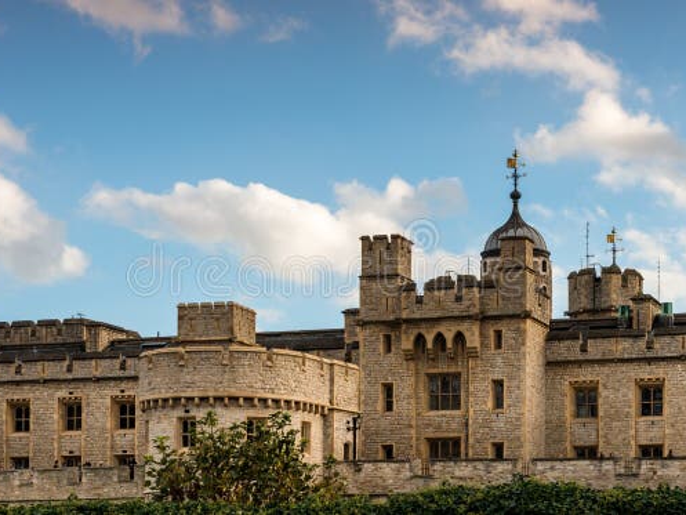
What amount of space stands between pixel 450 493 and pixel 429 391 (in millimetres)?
17212

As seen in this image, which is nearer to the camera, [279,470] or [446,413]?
[279,470]

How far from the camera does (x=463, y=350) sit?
75770mm

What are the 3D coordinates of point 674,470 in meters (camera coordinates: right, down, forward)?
(11.56, 7.42, 65.48)

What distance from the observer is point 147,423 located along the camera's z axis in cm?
7028

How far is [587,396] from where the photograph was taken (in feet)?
251

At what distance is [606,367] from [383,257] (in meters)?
10.2

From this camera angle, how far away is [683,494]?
5757cm

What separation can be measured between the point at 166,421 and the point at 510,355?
15.1 m

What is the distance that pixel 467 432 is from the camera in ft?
246

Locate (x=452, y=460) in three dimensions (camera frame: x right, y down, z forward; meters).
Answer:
(3.97, 7.39, 68.33)

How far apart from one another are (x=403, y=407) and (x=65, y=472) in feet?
46.4

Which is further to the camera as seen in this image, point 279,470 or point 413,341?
point 413,341

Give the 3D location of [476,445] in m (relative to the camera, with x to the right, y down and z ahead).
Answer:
(5.33, 7.47, 74.65)

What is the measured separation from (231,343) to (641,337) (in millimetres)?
16493

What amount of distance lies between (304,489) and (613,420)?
1658 cm

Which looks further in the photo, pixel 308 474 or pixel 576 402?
pixel 576 402

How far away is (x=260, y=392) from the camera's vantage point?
66926 millimetres

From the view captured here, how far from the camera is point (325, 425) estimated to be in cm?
7112

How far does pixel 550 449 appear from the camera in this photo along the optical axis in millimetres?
76410

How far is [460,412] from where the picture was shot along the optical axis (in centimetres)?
7539
